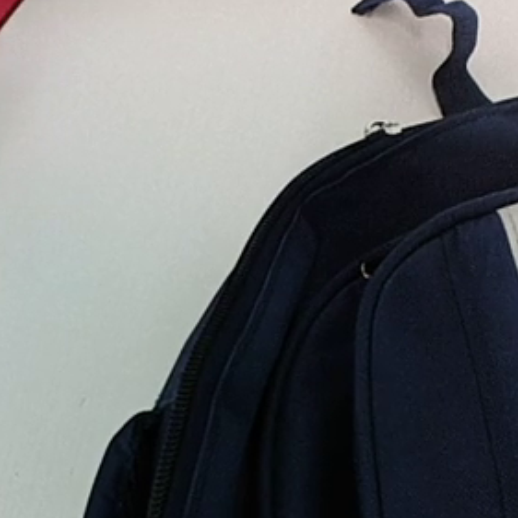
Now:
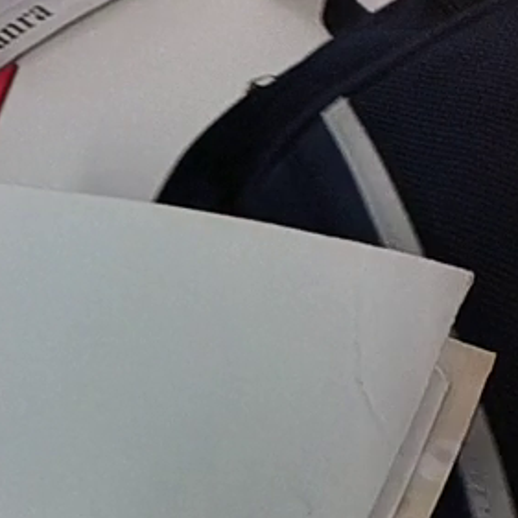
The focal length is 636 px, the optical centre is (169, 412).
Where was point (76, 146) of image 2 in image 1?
[88, 106]
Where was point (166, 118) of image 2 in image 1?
[214, 112]
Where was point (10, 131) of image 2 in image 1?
[2, 63]
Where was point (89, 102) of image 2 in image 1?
[114, 61]
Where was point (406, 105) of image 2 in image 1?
out of view
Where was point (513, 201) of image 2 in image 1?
out of view
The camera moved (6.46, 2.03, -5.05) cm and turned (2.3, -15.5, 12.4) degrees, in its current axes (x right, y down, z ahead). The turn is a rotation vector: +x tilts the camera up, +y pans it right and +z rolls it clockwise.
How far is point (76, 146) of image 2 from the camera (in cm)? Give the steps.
Match in image 1: (88, 106)
Lens distortion: too large to triangulate
Depth ≈ 35.4 cm
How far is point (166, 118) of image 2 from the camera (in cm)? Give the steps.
Match in image 1: (214, 112)
Lens distortion: too large to triangulate
Depth ≈ 31.2 cm
